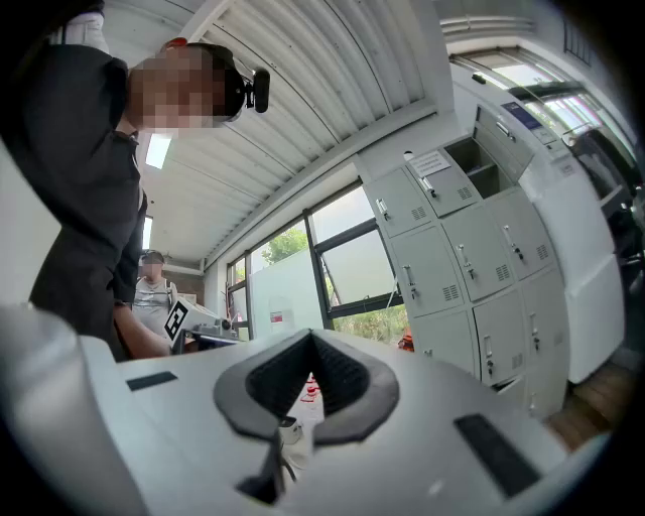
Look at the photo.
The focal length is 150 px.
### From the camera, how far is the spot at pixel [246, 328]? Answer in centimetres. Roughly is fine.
approx. 275 centimeters

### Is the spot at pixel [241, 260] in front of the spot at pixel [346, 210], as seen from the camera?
no

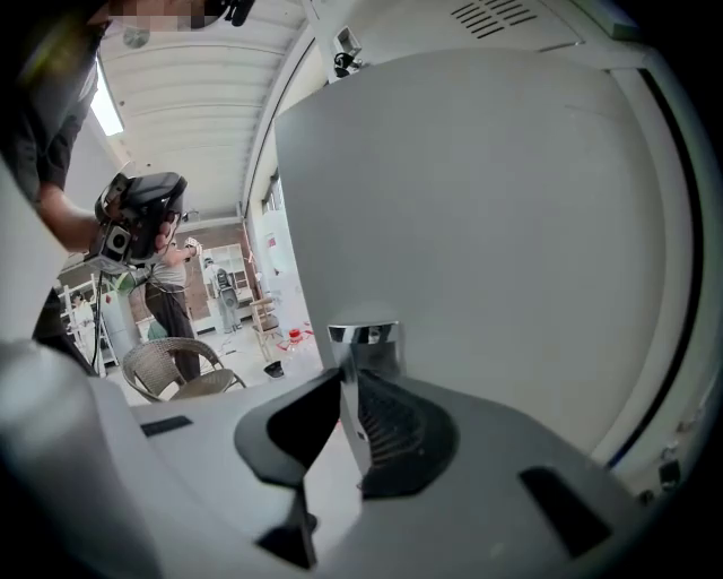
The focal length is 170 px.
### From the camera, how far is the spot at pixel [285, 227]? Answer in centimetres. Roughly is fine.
approx. 118 centimeters

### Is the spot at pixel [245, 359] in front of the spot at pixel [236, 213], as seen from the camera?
yes

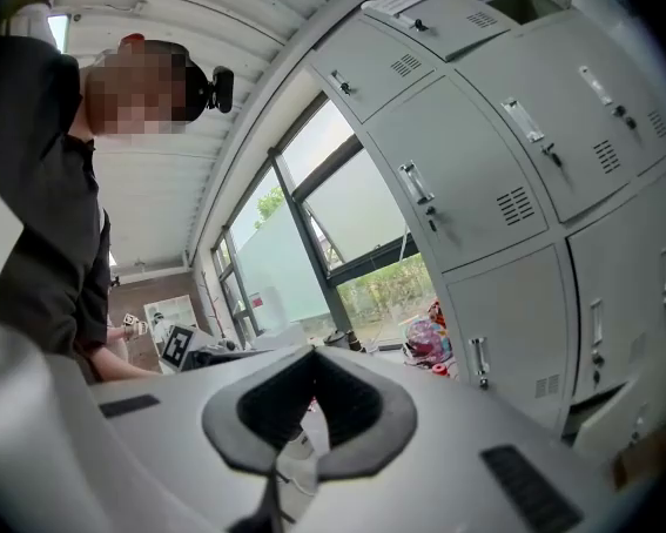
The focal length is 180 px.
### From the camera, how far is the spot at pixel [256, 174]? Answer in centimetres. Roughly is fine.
approx. 197 centimeters

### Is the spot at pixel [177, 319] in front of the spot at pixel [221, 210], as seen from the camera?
no

